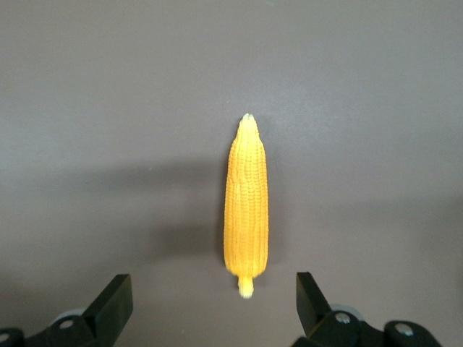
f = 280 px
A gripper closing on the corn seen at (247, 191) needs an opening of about 4.5 centimetres.
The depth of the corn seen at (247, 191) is 28.8 centimetres.
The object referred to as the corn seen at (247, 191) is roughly 20.3 centimetres long.
